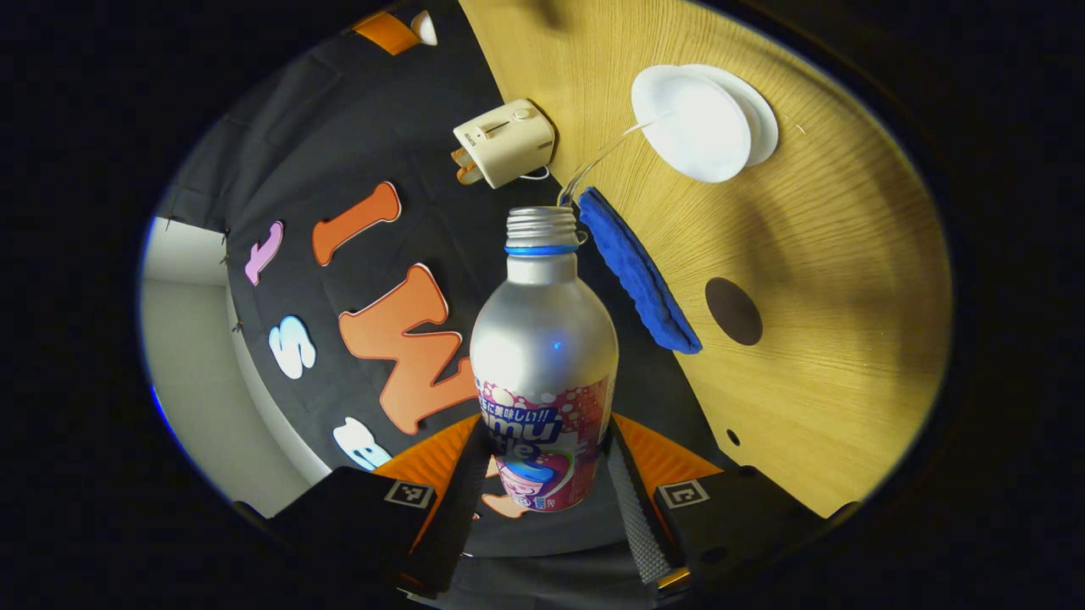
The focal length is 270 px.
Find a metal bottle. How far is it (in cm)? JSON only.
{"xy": [544, 340], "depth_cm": 9.0}
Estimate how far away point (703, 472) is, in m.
0.068
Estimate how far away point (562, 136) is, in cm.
39.1
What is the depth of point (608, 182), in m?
0.376
